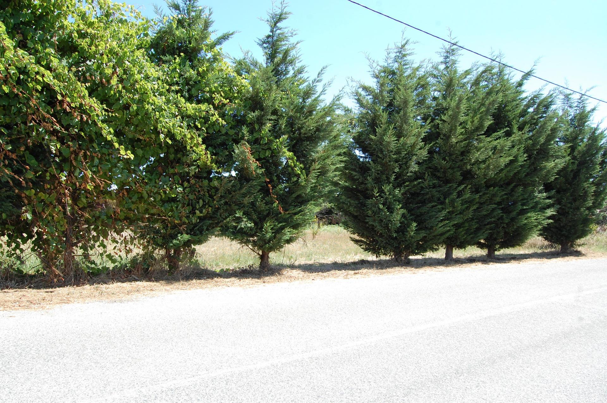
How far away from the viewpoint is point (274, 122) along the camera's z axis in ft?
27.3

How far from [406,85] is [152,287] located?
26.0 ft

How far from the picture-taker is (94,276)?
743 centimetres

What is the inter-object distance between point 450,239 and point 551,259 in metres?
4.59

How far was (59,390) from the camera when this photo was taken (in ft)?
10.2

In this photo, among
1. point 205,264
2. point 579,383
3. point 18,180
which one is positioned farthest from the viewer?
point 205,264

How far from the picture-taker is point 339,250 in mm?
15477

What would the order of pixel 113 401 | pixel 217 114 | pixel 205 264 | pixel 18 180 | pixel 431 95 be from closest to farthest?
pixel 113 401 → pixel 18 180 → pixel 217 114 → pixel 205 264 → pixel 431 95

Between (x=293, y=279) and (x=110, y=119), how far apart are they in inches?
183

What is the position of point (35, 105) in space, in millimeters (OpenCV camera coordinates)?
(-4065, -1460, 5898)

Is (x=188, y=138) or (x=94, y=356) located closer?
(x=94, y=356)

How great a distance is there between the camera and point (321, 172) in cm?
886

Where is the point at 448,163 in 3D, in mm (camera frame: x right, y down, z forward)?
(4037, -1070, 10828)

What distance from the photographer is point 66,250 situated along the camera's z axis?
7.02 meters

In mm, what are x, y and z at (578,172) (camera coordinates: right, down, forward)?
(11054, -1162, 15617)

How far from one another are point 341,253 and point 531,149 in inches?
293

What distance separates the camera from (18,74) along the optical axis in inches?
220

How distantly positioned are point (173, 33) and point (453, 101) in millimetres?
7356

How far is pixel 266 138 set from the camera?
318 inches

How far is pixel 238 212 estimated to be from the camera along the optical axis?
314 inches

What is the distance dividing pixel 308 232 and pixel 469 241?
1180cm

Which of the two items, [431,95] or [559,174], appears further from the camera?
[559,174]

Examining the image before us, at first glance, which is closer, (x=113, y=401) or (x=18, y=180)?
(x=113, y=401)
